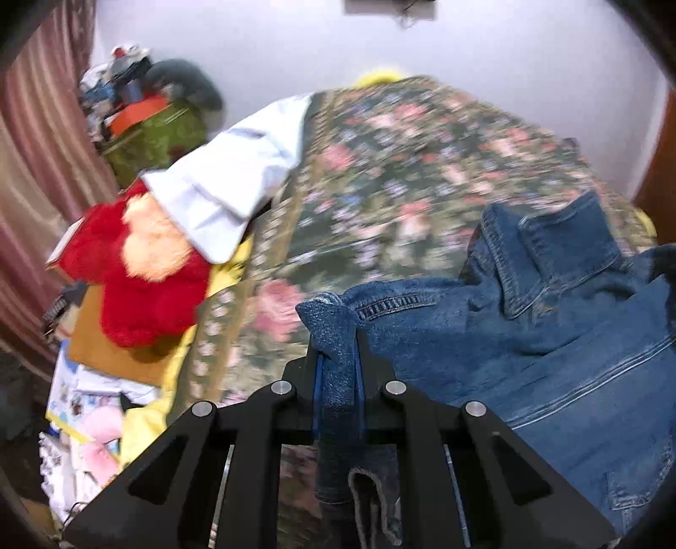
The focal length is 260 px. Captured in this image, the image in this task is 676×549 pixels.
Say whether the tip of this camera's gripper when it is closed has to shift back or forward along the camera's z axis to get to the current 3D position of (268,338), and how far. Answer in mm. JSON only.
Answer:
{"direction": "forward", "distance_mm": 67}

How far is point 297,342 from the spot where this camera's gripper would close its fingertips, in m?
0.082

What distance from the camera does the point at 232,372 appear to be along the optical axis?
169mm

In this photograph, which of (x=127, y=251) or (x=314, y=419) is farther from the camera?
(x=127, y=251)

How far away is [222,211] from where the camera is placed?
326 mm

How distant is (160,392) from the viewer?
24.9 cm

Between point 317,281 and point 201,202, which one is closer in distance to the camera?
point 317,281

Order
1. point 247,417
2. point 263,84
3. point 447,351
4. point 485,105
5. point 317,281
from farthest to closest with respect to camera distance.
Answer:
point 263,84 > point 485,105 > point 317,281 > point 447,351 > point 247,417

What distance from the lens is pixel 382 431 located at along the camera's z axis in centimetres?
6.2

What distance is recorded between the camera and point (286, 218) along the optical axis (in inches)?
11.46

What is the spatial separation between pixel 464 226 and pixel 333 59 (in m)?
1.149

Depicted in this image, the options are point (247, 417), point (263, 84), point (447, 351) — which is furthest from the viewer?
point (263, 84)

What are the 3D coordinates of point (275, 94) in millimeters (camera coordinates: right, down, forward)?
(-312, -895, 1050)

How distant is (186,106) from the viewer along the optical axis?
3.120 feet

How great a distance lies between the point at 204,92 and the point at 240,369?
135.6cm

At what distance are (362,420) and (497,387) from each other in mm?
115

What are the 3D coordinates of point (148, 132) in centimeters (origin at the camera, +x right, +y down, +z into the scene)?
(-82.8, -61.4, 78.1)

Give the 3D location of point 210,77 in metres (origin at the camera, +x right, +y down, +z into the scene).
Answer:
(-0.655, -1.007, 0.935)

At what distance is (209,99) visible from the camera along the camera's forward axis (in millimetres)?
980

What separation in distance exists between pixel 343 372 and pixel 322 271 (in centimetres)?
14.0

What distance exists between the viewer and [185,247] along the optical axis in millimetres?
281

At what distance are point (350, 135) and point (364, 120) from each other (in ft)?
0.207

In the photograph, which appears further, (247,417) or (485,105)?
(485,105)

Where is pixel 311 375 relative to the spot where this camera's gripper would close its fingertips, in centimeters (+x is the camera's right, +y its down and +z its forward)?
(-0.9, 0.1, -4.6)

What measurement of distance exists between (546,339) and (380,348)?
126 mm

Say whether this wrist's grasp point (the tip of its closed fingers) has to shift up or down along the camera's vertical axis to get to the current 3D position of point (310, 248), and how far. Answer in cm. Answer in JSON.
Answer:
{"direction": "up", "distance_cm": 6.0}

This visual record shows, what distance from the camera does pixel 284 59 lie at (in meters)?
0.897
